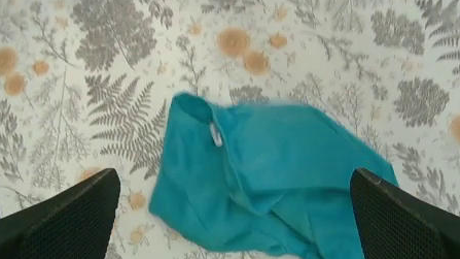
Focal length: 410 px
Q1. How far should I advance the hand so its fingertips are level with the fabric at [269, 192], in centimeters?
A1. 13 centimeters.

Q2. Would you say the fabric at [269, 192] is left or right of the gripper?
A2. Right.

